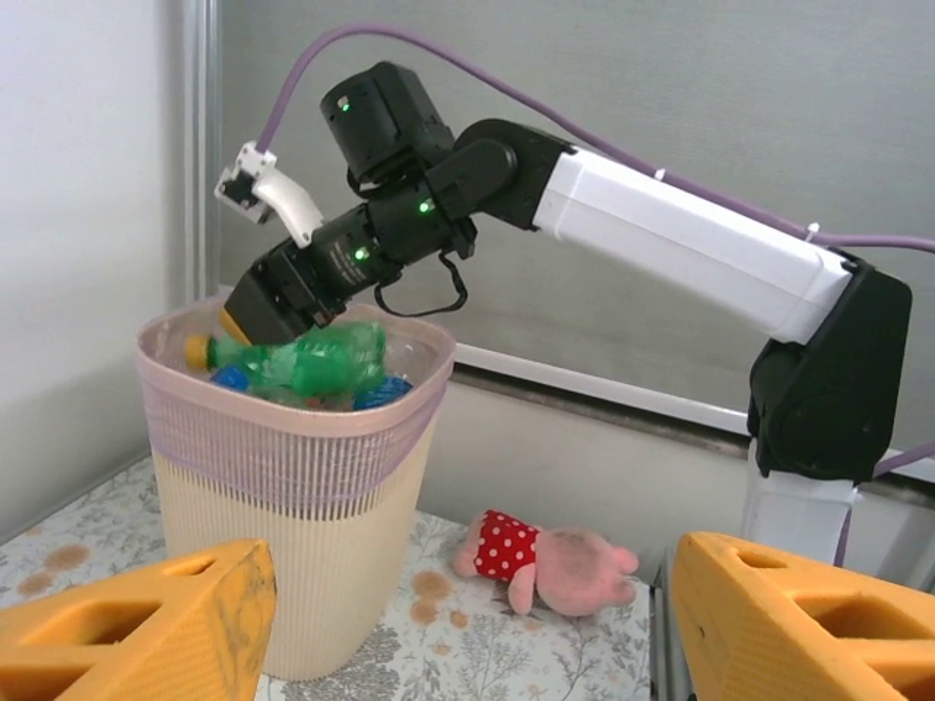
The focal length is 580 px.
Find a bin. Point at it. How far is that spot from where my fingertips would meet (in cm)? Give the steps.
Where the fingertips would meet: pixel (472, 564), depth ≈ 9.3 cm
Bin: pixel (294, 527), depth ≈ 47.0 cm
Ahead = object depth − fingertip depth = 47.0 − 9.3 = 37.7 cm
Right of the fingertips ≈ -13.9 cm
Down from the fingertips ≈ 11.0 cm
Distance = √(ahead² + right² + down²) = √(37.7² + (-13.9)² + 11.0²) = 41.7 cm
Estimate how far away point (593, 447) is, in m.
0.834
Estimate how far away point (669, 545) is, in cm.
84.4
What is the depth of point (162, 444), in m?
0.458
